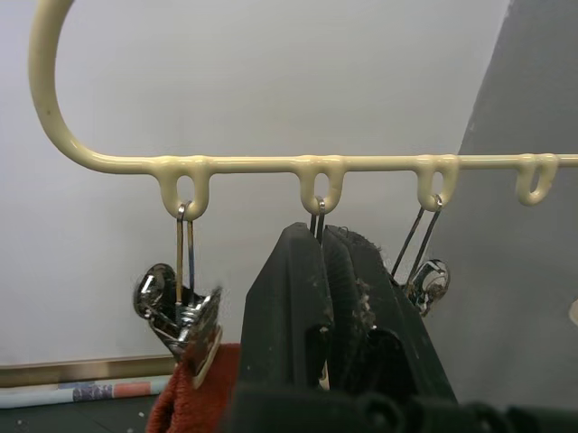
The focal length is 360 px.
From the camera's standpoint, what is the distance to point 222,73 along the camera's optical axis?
23.74 inches

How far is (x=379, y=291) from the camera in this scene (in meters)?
0.071

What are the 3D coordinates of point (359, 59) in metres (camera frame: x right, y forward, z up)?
(0.127, 0.639, 0.280)

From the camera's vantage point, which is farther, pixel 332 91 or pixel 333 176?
pixel 332 91

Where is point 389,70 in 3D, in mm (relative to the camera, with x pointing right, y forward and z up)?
(187, 661, 269)

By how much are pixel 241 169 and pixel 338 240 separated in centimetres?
4.9

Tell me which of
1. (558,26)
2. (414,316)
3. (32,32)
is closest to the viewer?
(414,316)

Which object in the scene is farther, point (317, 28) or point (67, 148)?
point (317, 28)

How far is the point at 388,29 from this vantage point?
0.628 m

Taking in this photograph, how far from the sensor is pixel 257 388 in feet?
0.164

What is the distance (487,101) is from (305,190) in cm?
74.5

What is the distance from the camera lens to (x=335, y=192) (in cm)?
13.0

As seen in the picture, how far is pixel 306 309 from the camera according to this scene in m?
0.064

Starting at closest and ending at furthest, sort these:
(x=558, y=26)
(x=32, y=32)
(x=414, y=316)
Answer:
1. (x=414, y=316)
2. (x=32, y=32)
3. (x=558, y=26)

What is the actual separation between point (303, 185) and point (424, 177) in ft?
0.169

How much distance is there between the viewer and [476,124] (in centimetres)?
74.2

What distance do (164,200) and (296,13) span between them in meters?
0.567

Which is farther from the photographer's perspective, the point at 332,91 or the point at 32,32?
the point at 332,91

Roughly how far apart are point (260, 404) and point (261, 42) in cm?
63.0

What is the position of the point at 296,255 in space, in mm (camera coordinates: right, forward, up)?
(2, 78, -9)

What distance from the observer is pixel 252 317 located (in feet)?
0.218

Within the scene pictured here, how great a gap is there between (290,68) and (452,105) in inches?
13.68

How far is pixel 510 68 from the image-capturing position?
2.156ft
